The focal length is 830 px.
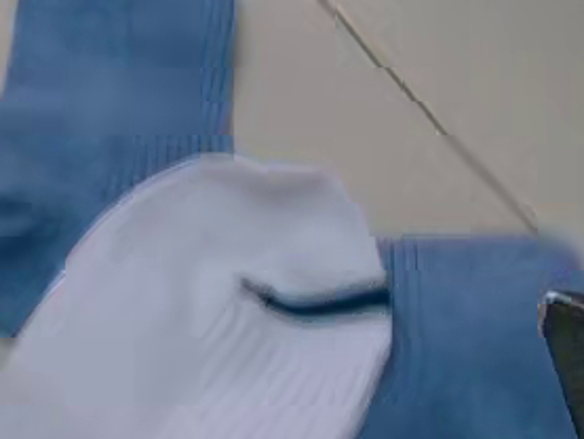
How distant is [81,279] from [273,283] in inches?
1.94

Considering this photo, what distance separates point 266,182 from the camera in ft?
0.754

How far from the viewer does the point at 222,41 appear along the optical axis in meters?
0.265

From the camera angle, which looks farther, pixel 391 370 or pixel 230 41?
pixel 230 41

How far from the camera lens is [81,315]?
20.7 centimetres

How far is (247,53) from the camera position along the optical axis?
0.913 ft

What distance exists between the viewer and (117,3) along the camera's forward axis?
0.896 ft

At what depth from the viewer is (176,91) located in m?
0.245

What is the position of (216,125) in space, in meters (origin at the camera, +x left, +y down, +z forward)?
(0.023, -0.028, 0.243)

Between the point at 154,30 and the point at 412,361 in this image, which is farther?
the point at 154,30

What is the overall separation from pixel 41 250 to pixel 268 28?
122 mm

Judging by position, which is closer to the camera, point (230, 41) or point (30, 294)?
point (30, 294)

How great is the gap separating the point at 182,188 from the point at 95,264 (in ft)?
0.108

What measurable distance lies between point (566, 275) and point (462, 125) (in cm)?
7.4

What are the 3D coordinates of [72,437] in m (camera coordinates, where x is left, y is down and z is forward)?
(0.051, 0.051, 0.188)

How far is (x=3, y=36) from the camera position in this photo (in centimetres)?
28.0

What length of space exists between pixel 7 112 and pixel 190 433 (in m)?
0.112

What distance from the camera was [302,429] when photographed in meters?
0.191

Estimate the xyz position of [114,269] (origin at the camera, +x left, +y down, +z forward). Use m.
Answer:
(0.046, 0.013, 0.213)

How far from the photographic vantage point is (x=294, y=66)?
0.928 feet
